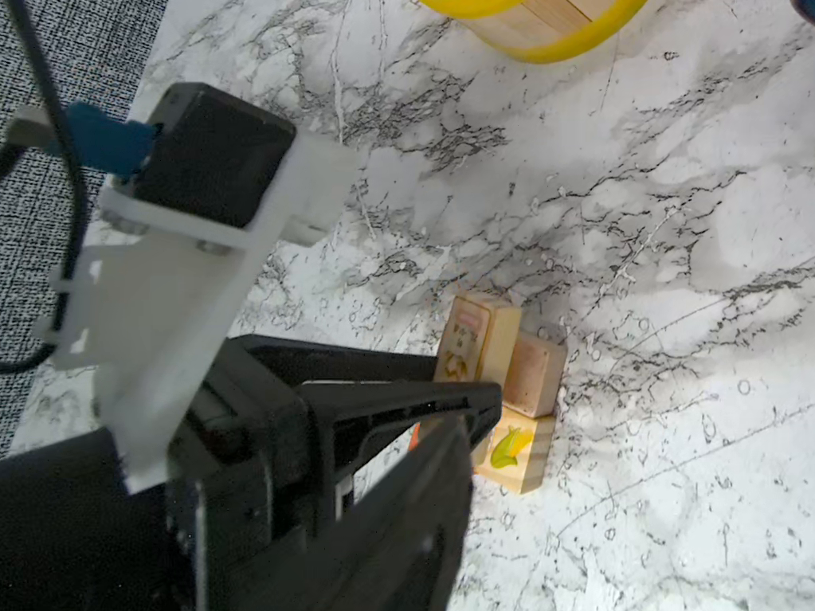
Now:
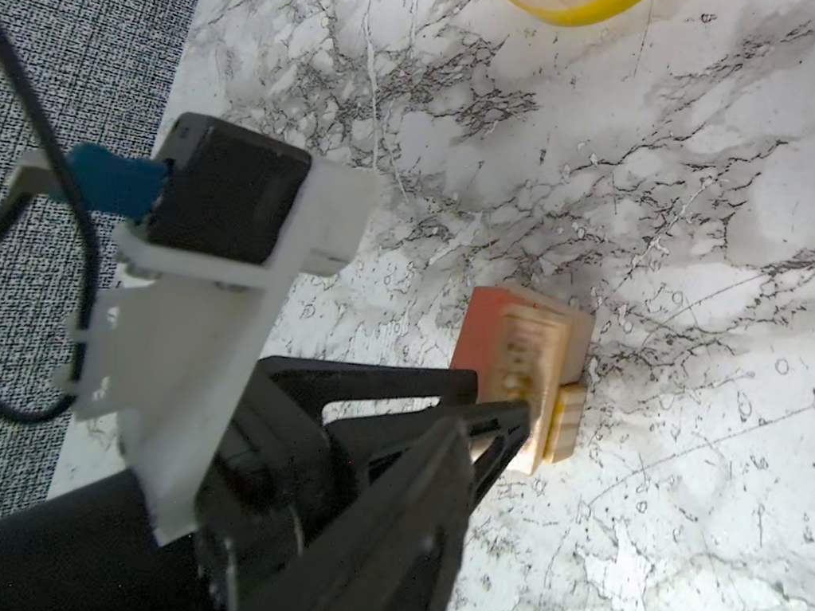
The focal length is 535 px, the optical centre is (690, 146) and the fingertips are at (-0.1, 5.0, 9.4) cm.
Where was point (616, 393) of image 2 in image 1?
[584, 422]
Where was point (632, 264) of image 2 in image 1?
[599, 292]
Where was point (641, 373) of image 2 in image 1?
[609, 400]
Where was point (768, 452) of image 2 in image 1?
[732, 471]
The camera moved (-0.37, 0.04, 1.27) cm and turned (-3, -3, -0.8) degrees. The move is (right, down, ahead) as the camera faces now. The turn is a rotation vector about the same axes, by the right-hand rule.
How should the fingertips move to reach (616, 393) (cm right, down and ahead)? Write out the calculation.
Match in image 1: (584, 422)
Lens distortion: small
With the camera's turn undone = (584, 422) rotated by (3, 3, 0.8) degrees = (612, 384)
Parallax in y = 384 - 393 = -9 px, too small to triangulate
Depth ≈ 24.4 cm
Right of the camera ≈ -3.4 cm
Down from the camera ≈ 10.6 cm
Offset = (right, down, depth) - fingertips = (-3.4, 10.6, 24.4) - (-0.1, 5.0, 9.4) = (-3.3, 5.6, 15.0) cm
Between the fingers? no
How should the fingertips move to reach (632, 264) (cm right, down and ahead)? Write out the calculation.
Match in image 1: (599, 292)
Lens distortion: small
With the camera's turn undone = (599, 292) rotated by (3, 3, 0.8) degrees = (627, 260)
Parallax in x = 627 - 632 = -5 px, too small to triangulate
Depth ≈ 25.5 cm
Right of the camera ≈ -2.8 cm
Down from the camera ≈ 5.2 cm
Offset = (right, down, depth) - fingertips = (-2.8, 5.2, 25.5) - (-0.1, 5.0, 9.4) = (-2.7, 0.2, 16.1) cm
Between the fingers? no
